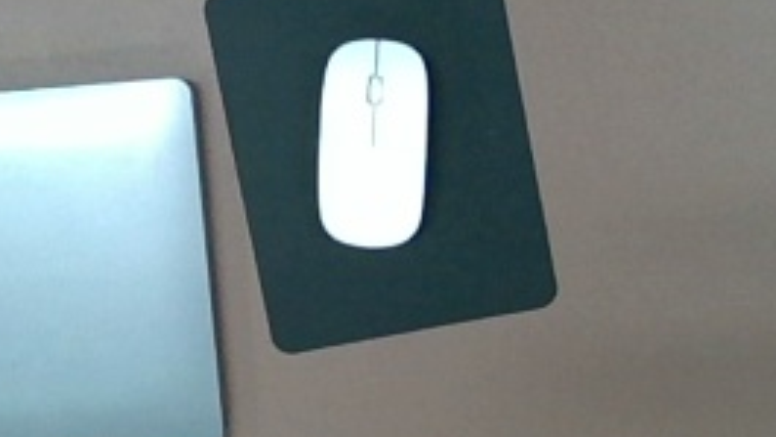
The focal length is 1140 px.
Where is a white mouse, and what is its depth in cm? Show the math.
Pixel: (370, 133)
Edge pixels: (368, 248), (377, 40)
Apparent size = sqrt((377 - 368)^2 + (248 - 40)^2) = 208 px
Actual size ≈ 11.4 cm
Distance = focal length * actual size / apparent size = 1140 * 11.4 / 208 = 62.5 cm
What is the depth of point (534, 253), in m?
0.639
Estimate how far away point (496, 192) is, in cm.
63.6
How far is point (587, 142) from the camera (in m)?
0.632
